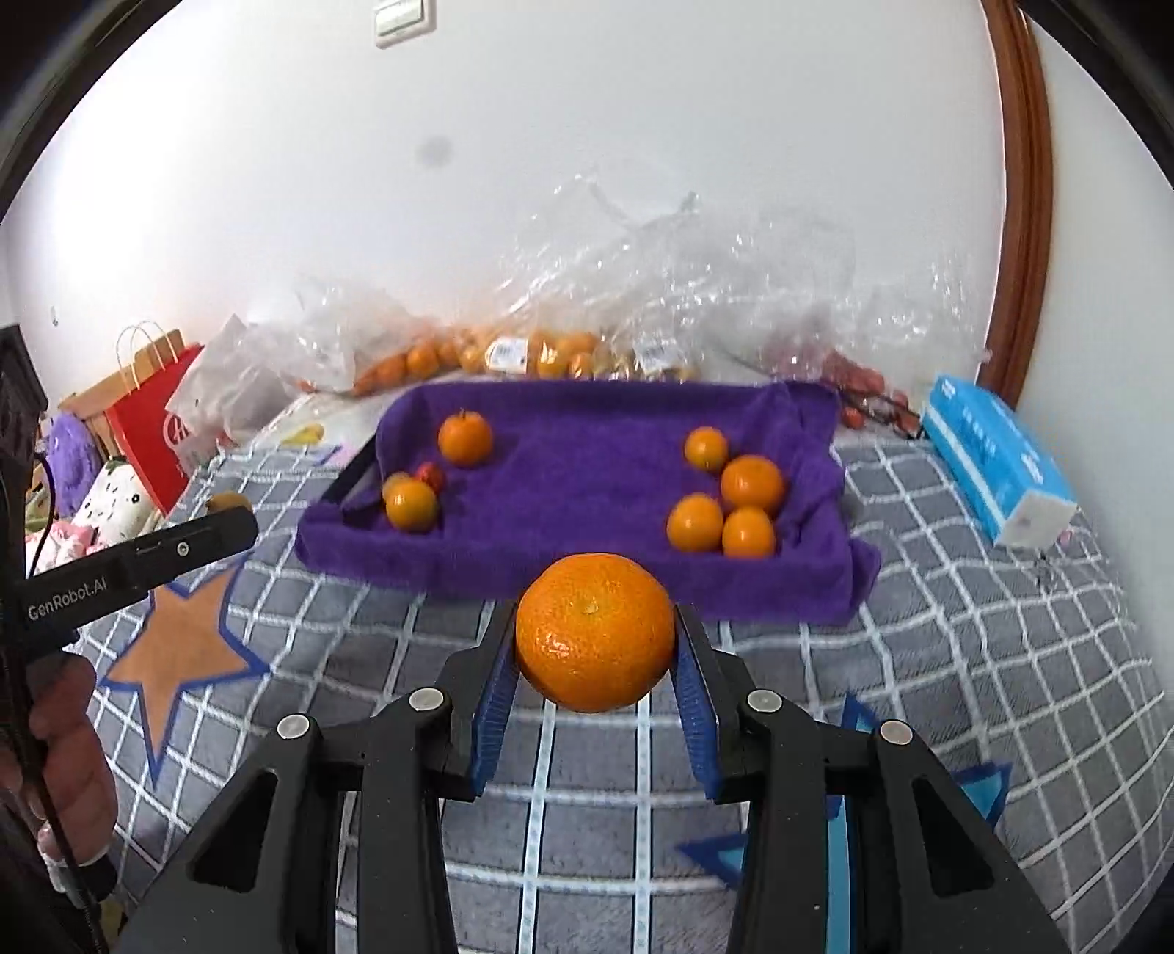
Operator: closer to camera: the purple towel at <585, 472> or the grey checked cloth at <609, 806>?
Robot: Should be the grey checked cloth.
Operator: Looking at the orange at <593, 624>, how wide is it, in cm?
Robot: Something like 3.8 centimetres.
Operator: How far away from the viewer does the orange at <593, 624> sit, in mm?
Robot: It's 98 millimetres away.
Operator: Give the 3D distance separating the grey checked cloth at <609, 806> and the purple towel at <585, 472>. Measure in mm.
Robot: Looks like 228 millimetres.
